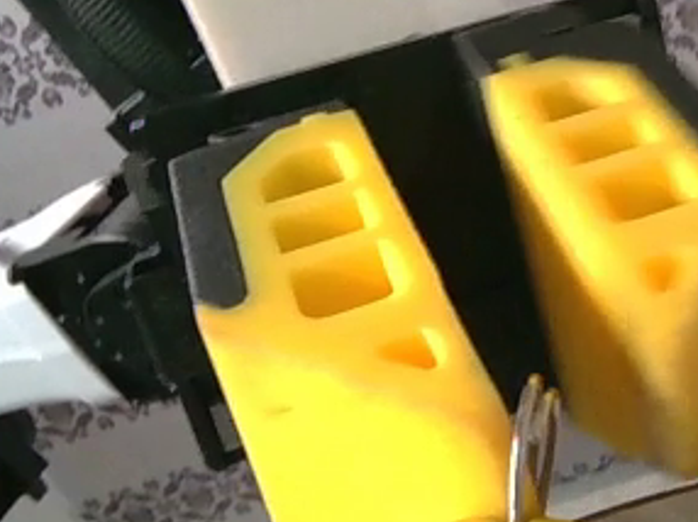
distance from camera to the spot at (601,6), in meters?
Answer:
Approximately 0.164 m.
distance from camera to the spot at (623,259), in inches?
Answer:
Approximately 3.9 in.
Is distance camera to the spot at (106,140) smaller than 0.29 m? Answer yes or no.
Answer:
No.
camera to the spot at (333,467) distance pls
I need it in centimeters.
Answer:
Approximately 10.1 cm.
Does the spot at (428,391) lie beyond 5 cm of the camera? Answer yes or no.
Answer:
Yes.
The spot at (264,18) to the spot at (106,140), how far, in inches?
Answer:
Approximately 23.1 in.
